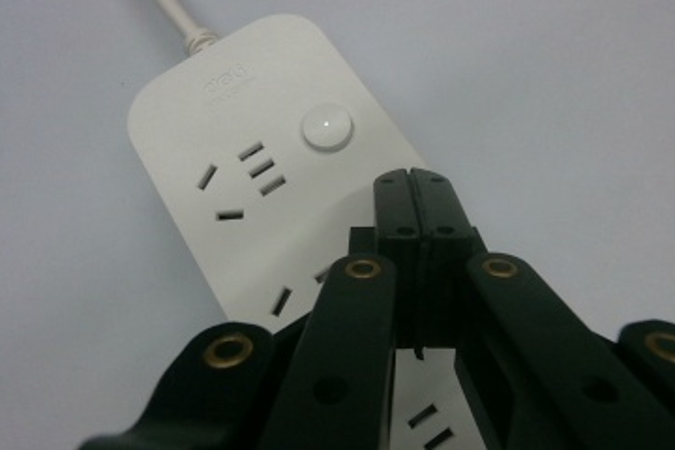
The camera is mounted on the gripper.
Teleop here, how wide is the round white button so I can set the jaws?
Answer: 1.4 centimeters.
